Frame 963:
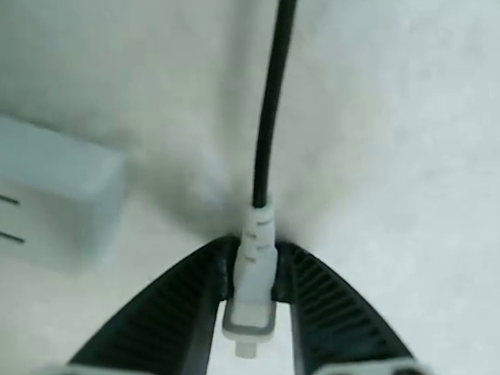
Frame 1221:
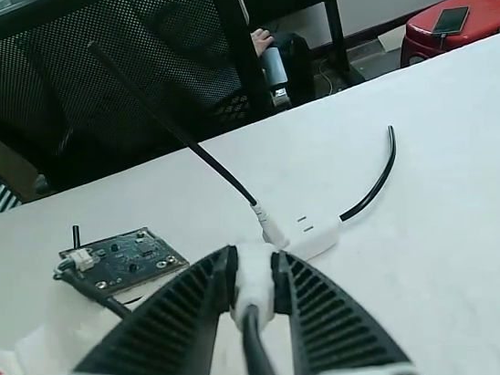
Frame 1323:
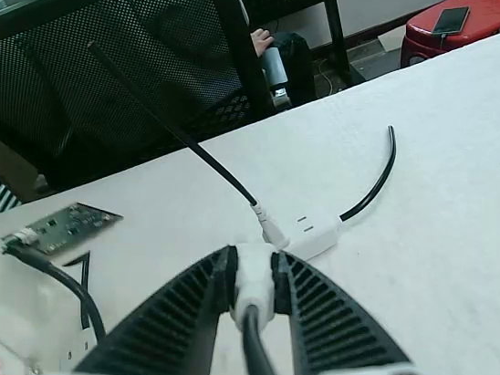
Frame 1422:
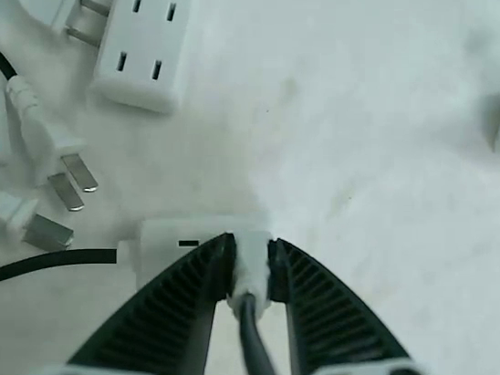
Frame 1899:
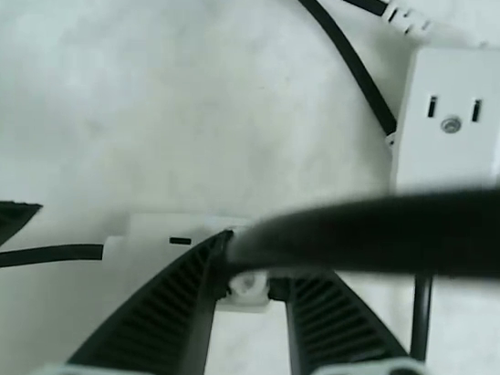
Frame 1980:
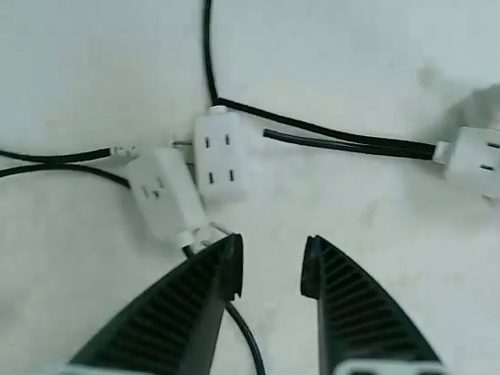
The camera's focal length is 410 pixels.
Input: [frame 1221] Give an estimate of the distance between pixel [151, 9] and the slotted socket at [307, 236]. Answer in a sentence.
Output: I'd say 38 cm.
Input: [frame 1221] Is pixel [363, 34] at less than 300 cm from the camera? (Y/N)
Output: Y
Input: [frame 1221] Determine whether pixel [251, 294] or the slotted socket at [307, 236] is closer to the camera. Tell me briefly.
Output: Looks like pixel [251, 294].
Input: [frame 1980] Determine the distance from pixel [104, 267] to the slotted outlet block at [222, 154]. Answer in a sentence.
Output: They're about 10 cm apart.
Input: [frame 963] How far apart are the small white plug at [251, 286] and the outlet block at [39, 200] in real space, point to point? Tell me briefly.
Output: Roughly 6 cm.
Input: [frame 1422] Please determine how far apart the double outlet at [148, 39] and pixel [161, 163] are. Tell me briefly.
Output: About 4 cm apart.
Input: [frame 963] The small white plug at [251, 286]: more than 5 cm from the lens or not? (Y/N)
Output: Y
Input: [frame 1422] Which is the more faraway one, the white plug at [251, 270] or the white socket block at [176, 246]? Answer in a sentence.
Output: The white socket block is more distant.
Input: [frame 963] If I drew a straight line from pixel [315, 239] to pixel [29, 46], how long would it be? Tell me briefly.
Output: Best guess: 8 cm.
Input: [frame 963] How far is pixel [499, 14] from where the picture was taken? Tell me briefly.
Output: About 8 cm.
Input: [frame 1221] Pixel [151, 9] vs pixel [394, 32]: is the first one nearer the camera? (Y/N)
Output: Y
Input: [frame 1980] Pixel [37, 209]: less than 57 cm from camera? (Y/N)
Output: Y
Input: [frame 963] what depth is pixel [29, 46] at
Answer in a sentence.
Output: I'd say 9 cm.
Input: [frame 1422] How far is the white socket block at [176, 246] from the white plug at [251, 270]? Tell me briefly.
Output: Approximately 4 cm.
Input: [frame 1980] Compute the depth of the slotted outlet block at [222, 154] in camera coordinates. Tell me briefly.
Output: 23 cm.
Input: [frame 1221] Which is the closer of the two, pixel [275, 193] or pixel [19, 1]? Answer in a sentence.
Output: Pixel [275, 193] is closest.
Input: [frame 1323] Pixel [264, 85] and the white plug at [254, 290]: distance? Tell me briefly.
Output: Around 53 cm.
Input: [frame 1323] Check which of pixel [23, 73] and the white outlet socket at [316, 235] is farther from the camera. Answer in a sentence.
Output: The farther one is pixel [23, 73].
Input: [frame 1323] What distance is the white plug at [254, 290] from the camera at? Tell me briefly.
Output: 11 cm, roughly.
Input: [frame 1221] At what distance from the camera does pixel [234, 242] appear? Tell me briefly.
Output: Roughly 32 cm.
